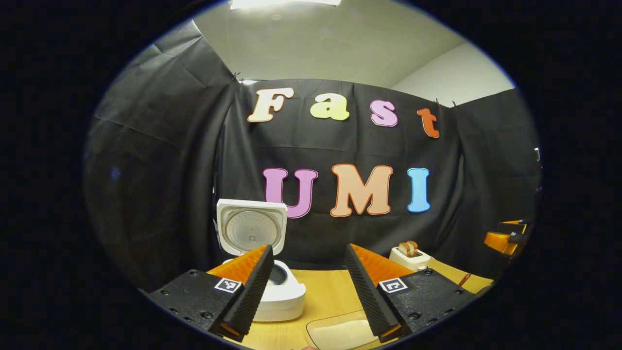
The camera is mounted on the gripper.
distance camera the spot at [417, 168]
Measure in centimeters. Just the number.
77
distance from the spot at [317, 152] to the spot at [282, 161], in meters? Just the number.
0.19
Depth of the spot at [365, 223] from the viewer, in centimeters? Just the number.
76
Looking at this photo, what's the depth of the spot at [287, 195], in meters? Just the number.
0.79
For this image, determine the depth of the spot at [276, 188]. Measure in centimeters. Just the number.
80
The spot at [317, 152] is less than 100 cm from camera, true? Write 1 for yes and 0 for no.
1
